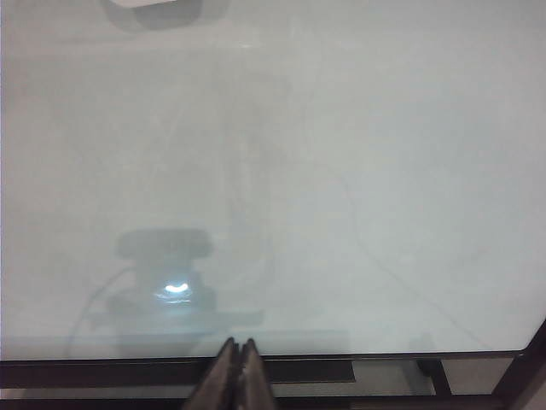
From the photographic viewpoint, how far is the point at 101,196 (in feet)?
1.112

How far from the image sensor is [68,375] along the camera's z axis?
0.502m

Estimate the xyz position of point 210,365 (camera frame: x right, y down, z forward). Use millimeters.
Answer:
(-90, 214, 517)

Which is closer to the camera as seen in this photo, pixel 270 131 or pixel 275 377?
pixel 270 131

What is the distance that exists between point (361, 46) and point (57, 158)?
0.249m

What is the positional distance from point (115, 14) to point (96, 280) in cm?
27.1

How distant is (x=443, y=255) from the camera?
40.0cm

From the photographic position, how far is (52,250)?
379 mm

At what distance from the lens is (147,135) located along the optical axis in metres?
0.302

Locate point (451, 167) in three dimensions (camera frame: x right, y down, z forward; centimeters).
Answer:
(14.7, -3.0, 32.9)

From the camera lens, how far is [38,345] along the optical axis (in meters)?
0.480

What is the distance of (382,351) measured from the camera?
0.518 m

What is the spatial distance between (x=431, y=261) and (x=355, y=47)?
9.57 inches

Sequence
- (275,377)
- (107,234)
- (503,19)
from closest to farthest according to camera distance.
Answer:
(503,19) → (107,234) → (275,377)

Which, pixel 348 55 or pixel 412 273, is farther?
pixel 412 273

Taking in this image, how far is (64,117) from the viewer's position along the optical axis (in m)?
0.291

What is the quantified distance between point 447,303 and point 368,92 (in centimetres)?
29.0

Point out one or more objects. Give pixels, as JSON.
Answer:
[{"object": "eraser", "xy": [146, 1]}]
